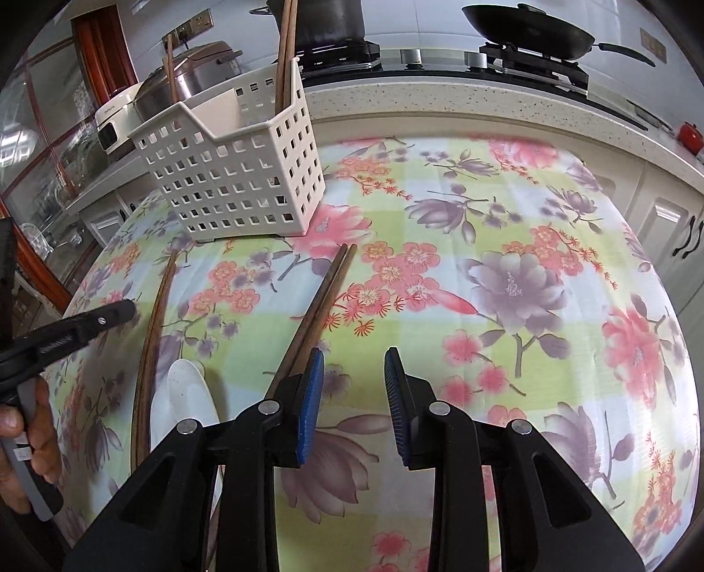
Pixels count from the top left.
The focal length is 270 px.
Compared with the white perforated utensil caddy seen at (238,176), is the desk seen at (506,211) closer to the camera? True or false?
false
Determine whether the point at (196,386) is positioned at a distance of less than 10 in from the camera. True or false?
true
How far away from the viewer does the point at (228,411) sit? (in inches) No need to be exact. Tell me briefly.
The range from the camera to the point at (228,411) is 6 in.
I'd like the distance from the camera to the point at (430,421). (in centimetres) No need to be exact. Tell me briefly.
Seen from the camera, the point at (430,421) lies at a depth of 7 cm.
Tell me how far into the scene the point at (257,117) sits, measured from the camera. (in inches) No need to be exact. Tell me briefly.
From where the picture was taken, the point at (257,117) is about 8 in away.
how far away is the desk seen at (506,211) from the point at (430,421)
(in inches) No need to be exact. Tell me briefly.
From the point at (430,421) to the desk seen at (506,211) it is 9 in.
